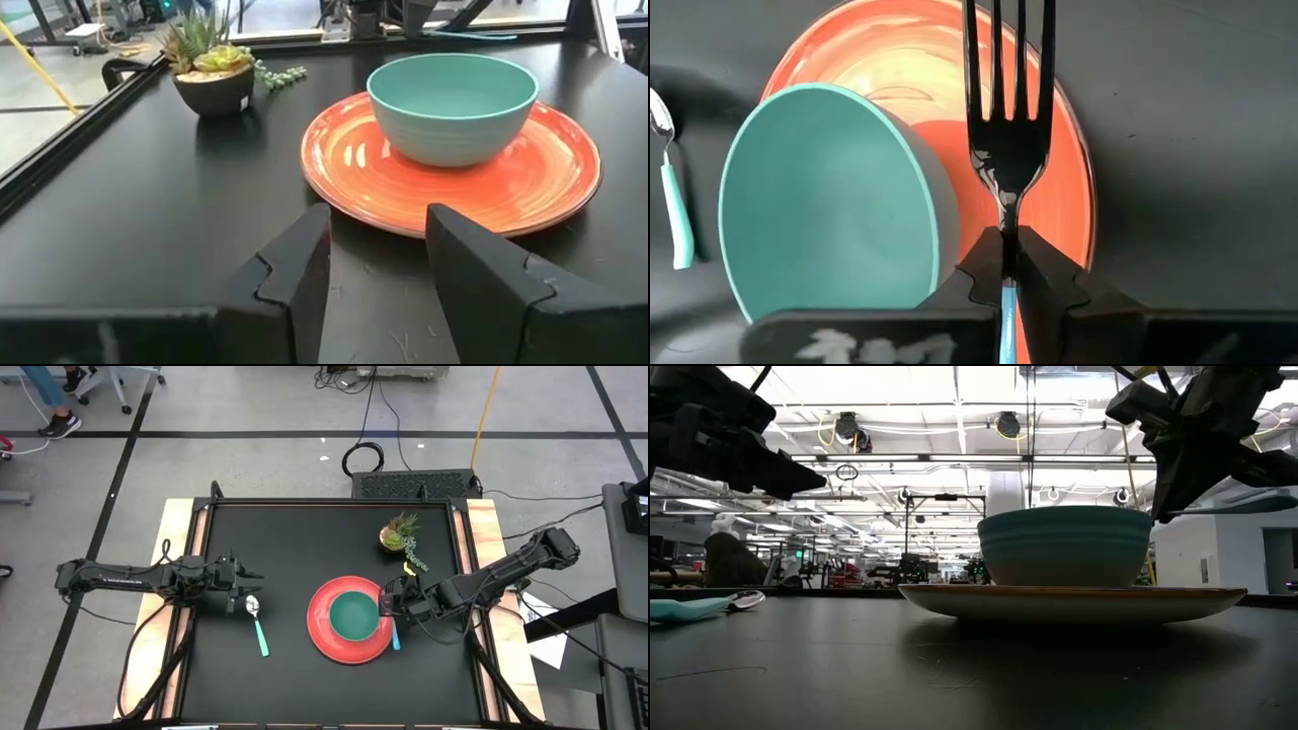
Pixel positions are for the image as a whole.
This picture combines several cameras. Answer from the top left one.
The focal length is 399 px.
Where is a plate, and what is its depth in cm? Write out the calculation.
Position in the image: (526, 195)
Edge pixels: (299, 159), (599, 178)
Size in pixels = √((599 − 299)² + (178 − 159)²) = 301 px
True size ≈ 24.3 cm
Distance from the camera = focal length × true size / size in pixels = 399 × 24.3 / 301 = 32.2 cm
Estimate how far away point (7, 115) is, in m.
2.742
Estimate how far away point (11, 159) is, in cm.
222.7
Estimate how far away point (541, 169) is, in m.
0.343
